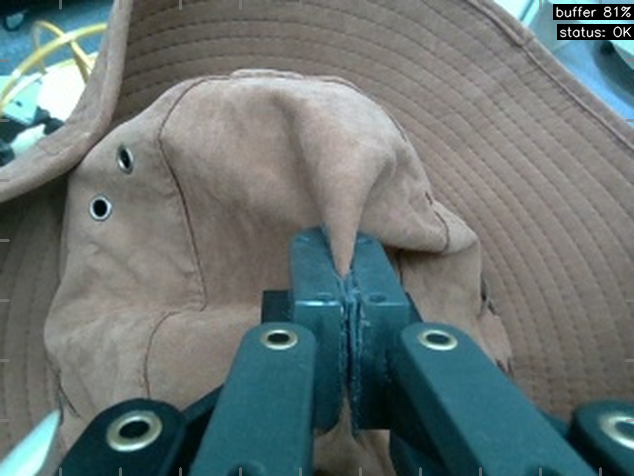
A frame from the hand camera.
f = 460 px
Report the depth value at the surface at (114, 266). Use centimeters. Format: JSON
{"answer_cm": 16}
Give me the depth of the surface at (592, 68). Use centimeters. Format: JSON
{"answer_cm": 177}
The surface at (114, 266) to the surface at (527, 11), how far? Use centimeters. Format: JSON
{"answer_cm": 154}
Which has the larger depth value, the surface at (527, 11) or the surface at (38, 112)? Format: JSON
{"answer": "surface at (527, 11)"}
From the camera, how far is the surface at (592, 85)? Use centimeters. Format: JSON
{"answer_cm": 172}
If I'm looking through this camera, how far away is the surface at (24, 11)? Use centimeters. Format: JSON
{"answer_cm": 132}
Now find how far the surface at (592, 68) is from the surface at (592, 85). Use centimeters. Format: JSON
{"answer_cm": 10}
